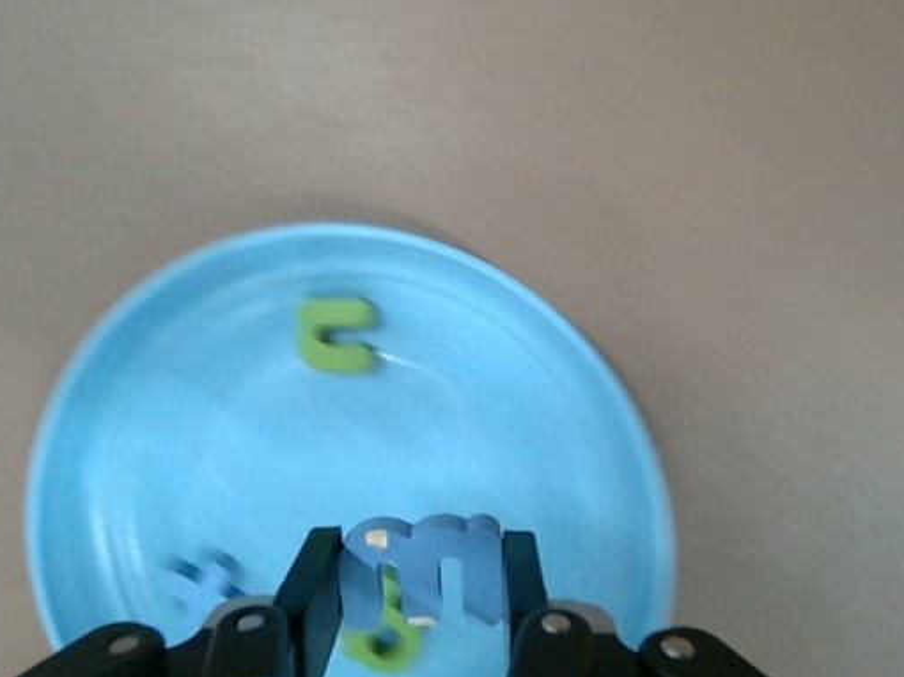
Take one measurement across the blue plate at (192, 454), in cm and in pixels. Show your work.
Real span ≈ 18.4 cm
Edge pixels: (37, 436), (645, 434)
Apparent span = √((645 − 37)² + (436 − 434)²) = 608 px
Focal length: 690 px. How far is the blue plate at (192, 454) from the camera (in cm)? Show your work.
Depth = focal length × real span ÷ apparent span = 690 × 18.4 ÷ 608 = 20.9 cm
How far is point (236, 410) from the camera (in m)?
0.228
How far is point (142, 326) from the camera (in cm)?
21.2
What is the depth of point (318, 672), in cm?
13.5
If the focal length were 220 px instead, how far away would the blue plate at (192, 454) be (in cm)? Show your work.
Depth = focal length × real span ÷ apparent span = 220 × 18.4 ÷ 608 = 6.7 cm
